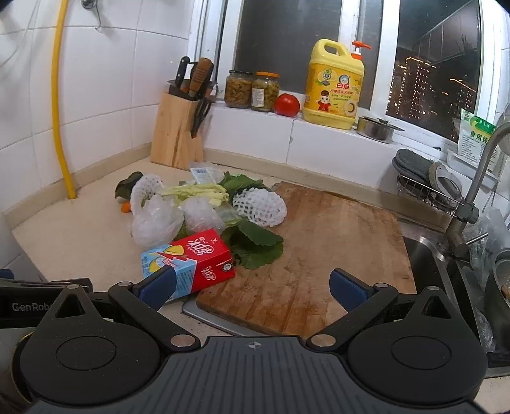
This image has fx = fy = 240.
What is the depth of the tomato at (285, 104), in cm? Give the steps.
Actual size ≈ 7.2 cm
Edge pixels: (274, 101), (300, 108)
Size in pixels = √((300 - 274)² + (108 - 101)²) = 27 px
Distance = focal length × actual size / size in pixels = 240 × 7.2 / 27 = 64.0 cm
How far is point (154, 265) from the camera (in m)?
0.26
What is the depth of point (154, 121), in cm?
70.1
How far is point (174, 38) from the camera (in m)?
0.61
